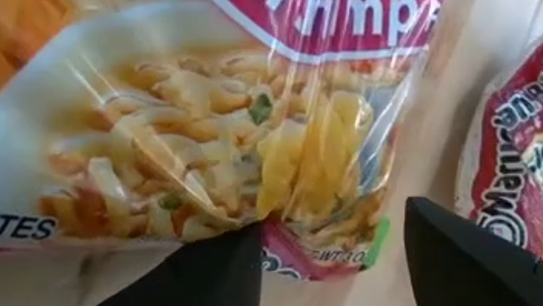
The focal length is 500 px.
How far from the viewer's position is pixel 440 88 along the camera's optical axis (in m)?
0.18

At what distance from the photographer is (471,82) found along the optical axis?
0.19 m

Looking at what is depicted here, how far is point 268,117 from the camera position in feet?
0.29

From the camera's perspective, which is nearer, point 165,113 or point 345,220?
point 165,113

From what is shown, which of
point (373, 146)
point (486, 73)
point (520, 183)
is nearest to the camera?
point (373, 146)

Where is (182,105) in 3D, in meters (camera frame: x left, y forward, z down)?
(0.014, 0.080, -0.008)

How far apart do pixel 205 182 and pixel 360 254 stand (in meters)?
0.05

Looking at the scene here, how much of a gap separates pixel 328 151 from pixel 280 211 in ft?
0.05

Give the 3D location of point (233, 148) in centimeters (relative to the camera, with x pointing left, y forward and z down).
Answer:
(0.6, 8.5, -0.1)

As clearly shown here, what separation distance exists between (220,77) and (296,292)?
0.08 meters

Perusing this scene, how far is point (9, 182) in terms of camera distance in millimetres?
70

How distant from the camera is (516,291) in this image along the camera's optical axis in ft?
0.21

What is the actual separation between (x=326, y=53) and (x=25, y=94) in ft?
0.17

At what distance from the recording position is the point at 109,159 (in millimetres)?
76

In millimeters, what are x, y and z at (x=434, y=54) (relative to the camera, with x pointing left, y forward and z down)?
(-58, 173, -35)

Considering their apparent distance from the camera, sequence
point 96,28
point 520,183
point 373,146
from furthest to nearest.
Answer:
point 520,183, point 373,146, point 96,28

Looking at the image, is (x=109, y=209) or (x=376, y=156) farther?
(x=376, y=156)

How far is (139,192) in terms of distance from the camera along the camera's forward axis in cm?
7.8

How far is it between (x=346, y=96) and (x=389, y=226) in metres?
0.08

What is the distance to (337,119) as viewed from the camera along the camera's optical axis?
3.78 inches

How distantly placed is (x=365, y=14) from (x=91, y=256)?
0.233ft

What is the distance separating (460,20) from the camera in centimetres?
18.4
